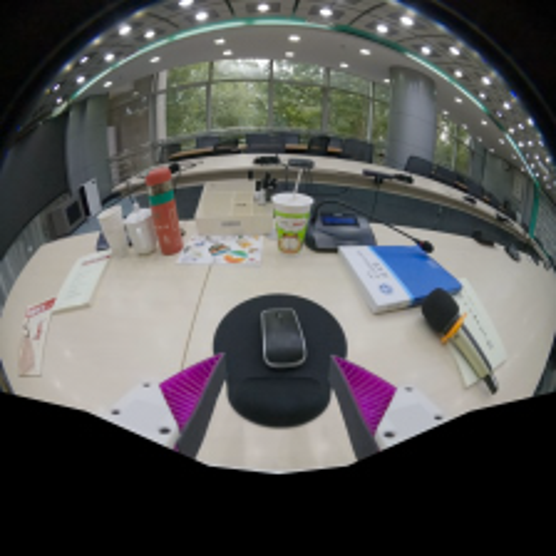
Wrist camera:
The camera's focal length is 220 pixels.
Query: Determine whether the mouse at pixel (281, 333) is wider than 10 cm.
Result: no
